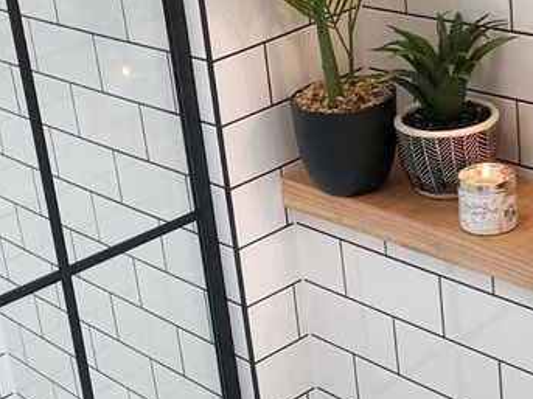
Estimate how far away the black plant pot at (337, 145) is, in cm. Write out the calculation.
Endpoints: (293, 98), (385, 184)
Physical size ≈ 19.0 cm
Size in the image = √((385 − 293)² + (184 − 98)²) = 126 px
Focal length ≈ 1340 px
Distance = focal length × physical size ÷ size in the image = 1340 × 19.0 ÷ 126 = 202.1 cm
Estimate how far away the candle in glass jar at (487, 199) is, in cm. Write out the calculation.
Endpoints: (487, 161), (487, 237)
Physical size ≈ 10.5 cm
Size in the image = 237 − 161 = 76 px
Distance = focal length × physical size ÷ size in the image = 1340 × 10.5 ÷ 76 = 185.1 cm
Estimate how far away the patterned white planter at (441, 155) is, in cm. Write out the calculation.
Endpoints: (396, 144), (497, 144)
Physical size ≈ 14.8 cm
Size in the image = 497 − 396 = 101 px
Distance = focal length × physical size ÷ size in the image = 1340 × 14.8 ÷ 101 = 196.4 cm
